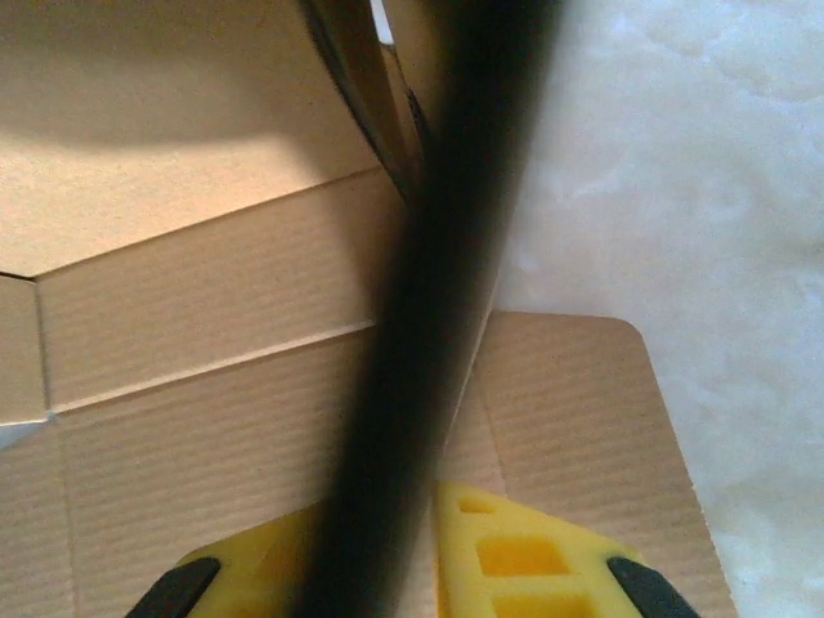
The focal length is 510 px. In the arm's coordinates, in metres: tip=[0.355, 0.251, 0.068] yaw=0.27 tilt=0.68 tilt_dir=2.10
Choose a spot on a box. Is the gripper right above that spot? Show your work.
Box: at (193, 386)
Spot straight below the gripper: (453, 473)
Gap right in the picture: about -0.086 m
Gap up in the picture: about 0.026 m
Picture right, in the arm's axes = (cos(yaw), sin(yaw)) = (cos(0.27), sin(0.27)) = (0.964, 0.267)
Picture up, in the arm's axes = (-sin(yaw), cos(yaw)) = (-0.267, 0.964)
Move = gap right * picture right + gap up * picture up = -0.086 * (0.964, 0.267) + 0.026 * (-0.267, 0.964) = (-0.090, 0.002) m
New position = tip + move = (0.355, 0.251) + (-0.090, 0.002) = (0.265, 0.253) m
Length of the move = sqrt((-0.090)^2 + 0.002^2) = 0.090 m
Lined up (within 0.02 m)? 0.090 >= 0.02, so no
